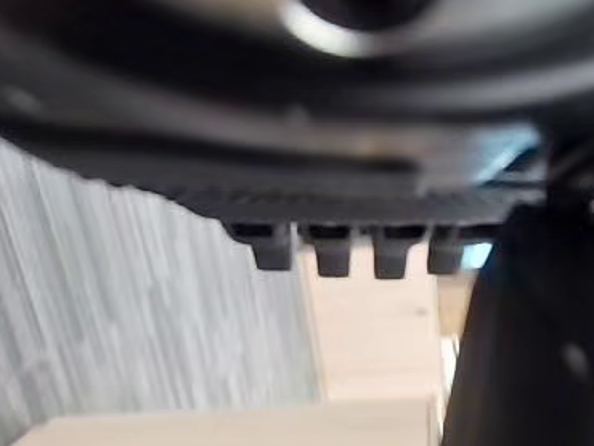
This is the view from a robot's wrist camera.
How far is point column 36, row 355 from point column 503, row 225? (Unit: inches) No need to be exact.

roughly 41 in

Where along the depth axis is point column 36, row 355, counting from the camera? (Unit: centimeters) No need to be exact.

roughly 93 cm

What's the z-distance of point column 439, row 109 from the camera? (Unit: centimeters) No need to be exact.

roughly 5 cm

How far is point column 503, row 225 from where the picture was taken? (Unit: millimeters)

roughly 57 mm

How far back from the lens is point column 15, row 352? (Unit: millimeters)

roughly 898 mm

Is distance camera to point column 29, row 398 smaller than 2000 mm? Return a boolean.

true

